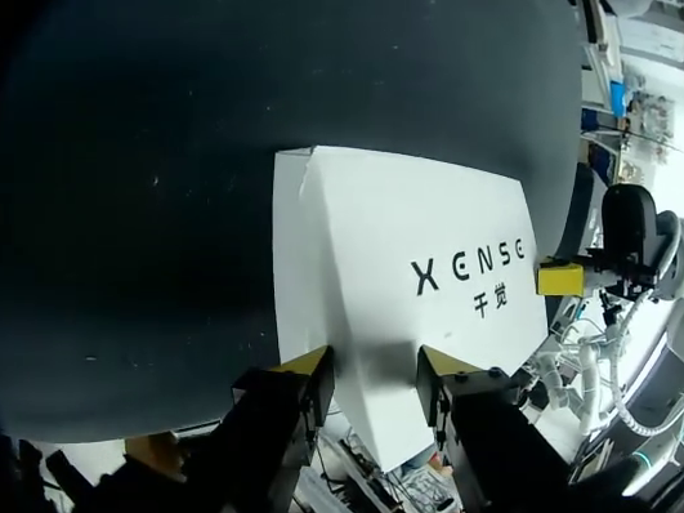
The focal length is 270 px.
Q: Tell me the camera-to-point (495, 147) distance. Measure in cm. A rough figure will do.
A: 22
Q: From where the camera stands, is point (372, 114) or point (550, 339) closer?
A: point (372, 114)
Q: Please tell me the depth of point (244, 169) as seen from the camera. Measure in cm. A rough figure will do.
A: 12
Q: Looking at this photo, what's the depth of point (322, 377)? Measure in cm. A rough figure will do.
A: 10
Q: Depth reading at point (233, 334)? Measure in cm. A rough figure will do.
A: 15
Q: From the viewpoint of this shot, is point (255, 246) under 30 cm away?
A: yes
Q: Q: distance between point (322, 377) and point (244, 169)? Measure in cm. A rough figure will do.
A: 10
